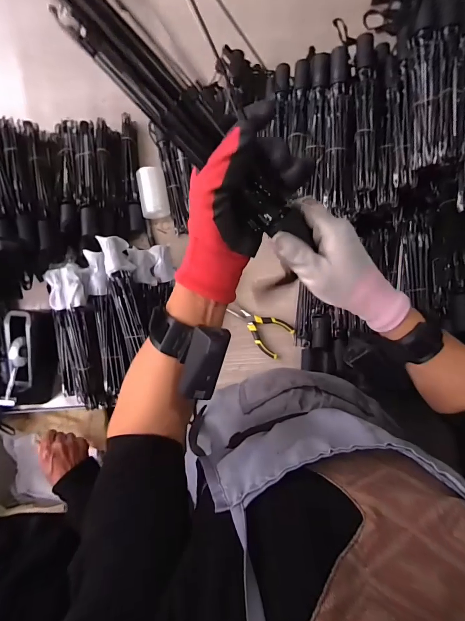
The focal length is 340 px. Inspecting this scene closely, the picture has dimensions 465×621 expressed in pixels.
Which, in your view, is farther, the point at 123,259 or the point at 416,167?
the point at 123,259

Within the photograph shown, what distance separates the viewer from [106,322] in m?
0.67

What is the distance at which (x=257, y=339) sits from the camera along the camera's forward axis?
753 mm

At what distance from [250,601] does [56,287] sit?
0.63 m

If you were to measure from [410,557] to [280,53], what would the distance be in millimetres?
996

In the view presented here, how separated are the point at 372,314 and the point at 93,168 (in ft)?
2.16

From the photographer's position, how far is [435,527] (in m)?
0.22

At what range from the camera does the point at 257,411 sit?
1.462ft

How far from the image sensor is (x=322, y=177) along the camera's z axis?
2.130 feet

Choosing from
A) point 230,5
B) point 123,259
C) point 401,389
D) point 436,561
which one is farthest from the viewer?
point 230,5

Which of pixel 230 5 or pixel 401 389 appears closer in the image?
pixel 401 389

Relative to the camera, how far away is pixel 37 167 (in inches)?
27.66

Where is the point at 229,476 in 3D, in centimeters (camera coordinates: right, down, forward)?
(-0.2, 13.4, 27.7)

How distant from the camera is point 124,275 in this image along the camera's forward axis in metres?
0.66

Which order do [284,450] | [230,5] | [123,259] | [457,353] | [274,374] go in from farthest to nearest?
[230,5], [123,259], [274,374], [457,353], [284,450]

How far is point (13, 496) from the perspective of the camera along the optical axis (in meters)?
0.79

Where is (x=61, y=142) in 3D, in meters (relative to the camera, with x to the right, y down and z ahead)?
(-0.377, -0.371, 0.753)

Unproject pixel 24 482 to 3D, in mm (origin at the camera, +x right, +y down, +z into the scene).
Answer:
(-479, 395, 787)

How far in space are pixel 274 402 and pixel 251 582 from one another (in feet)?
0.82

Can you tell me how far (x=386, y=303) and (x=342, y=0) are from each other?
90.3 cm

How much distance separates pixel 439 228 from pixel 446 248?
0.05 meters

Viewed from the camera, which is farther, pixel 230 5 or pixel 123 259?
pixel 230 5

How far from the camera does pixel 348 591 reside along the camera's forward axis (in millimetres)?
194
